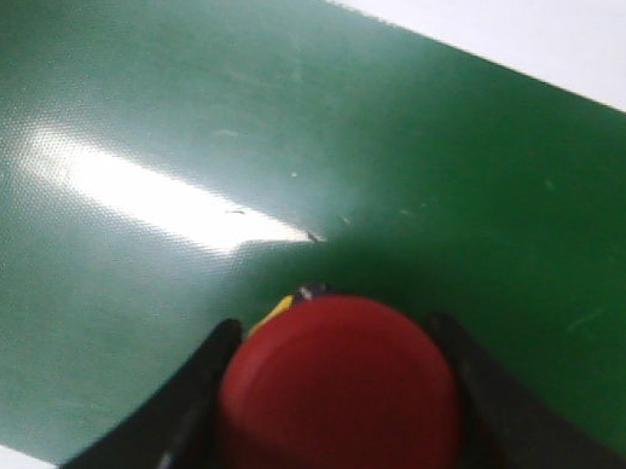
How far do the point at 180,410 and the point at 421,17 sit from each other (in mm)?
211

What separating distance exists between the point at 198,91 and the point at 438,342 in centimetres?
10.6

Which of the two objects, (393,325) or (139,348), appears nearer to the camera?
(393,325)

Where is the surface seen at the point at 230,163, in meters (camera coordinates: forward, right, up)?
(0.169, -0.024, 0.020)

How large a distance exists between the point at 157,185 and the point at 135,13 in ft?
0.165

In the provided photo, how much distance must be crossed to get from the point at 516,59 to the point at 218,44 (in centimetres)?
13.8

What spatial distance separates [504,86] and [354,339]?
115mm

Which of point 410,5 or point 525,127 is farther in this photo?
point 410,5

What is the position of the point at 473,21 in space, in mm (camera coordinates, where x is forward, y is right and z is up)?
(248, 68, 91)

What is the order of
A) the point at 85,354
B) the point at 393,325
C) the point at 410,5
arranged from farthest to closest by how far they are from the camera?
the point at 410,5
the point at 85,354
the point at 393,325

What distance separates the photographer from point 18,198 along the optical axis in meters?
0.167

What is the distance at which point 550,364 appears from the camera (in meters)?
0.169

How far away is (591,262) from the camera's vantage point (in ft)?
0.561

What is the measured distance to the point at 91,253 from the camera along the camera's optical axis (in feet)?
0.547

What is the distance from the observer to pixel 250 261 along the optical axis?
16.8 cm

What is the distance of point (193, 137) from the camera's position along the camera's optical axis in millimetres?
169

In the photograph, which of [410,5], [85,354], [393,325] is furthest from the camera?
[410,5]

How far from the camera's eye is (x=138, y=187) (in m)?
0.168

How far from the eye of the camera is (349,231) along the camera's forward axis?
17.0 cm

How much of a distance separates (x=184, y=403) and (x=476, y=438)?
40mm

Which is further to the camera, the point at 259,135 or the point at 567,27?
the point at 567,27

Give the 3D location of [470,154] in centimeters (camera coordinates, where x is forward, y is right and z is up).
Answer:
(17.2, 4.6, 2.3)

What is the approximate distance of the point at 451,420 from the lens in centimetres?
8.7
